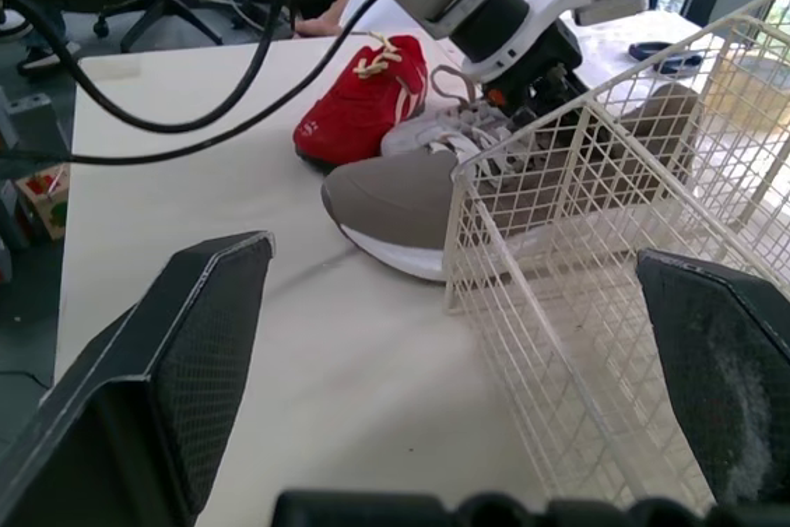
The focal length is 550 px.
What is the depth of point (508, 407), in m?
0.273
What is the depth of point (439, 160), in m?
0.343
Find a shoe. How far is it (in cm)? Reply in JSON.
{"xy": [379, 91], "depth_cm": 44.0}
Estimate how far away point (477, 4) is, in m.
0.309
